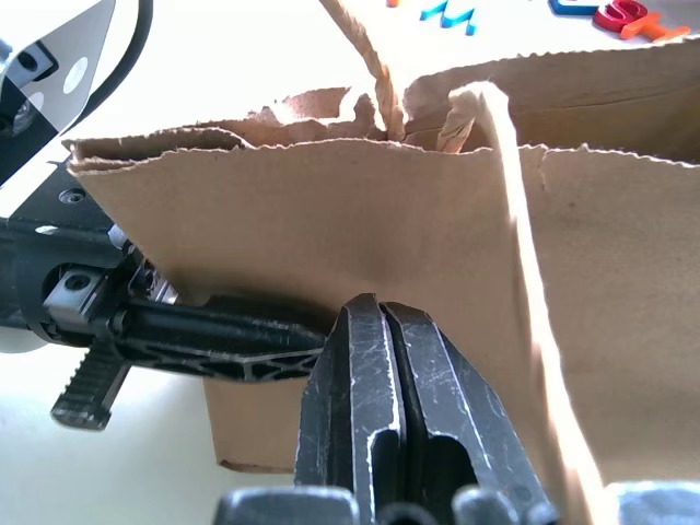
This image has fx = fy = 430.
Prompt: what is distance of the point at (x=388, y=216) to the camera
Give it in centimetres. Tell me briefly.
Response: In this image, the depth of the point at (x=388, y=216) is roughly 9 centimetres.

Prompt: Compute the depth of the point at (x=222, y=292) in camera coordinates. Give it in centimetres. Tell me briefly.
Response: Seen from the camera, the point at (x=222, y=292) lies at a depth of 12 centimetres.

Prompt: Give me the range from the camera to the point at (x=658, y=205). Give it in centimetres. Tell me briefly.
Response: The point at (x=658, y=205) appears at a camera distance of 8 centimetres.

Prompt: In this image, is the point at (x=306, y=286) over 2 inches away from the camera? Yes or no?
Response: Yes

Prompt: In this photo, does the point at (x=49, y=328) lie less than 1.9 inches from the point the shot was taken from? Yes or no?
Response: No

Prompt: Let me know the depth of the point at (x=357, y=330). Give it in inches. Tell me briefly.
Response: The camera is separated from the point at (x=357, y=330) by 3 inches.

